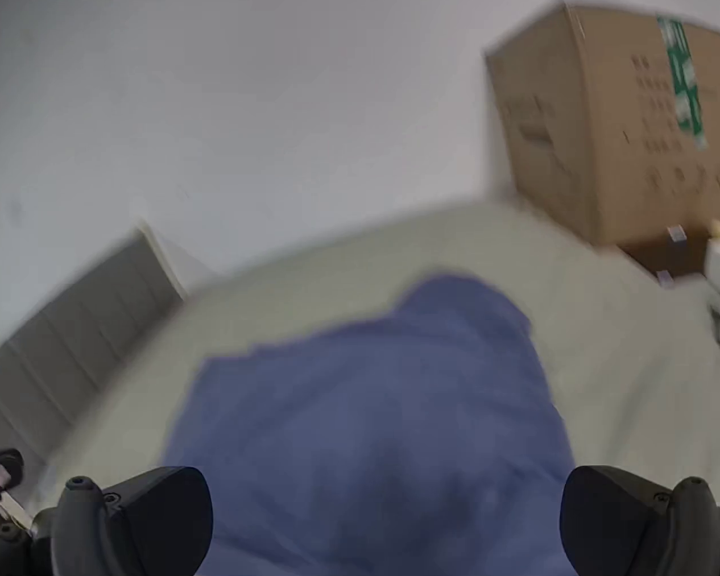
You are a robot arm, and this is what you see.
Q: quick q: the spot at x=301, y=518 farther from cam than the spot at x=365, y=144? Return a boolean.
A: False
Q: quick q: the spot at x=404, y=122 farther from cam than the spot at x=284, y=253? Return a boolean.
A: False
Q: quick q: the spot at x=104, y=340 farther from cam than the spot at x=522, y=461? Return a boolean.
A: True
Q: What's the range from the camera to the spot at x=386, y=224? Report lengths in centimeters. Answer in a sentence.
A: The camera's distance to the spot at x=386, y=224 comes out to 112.0 cm.
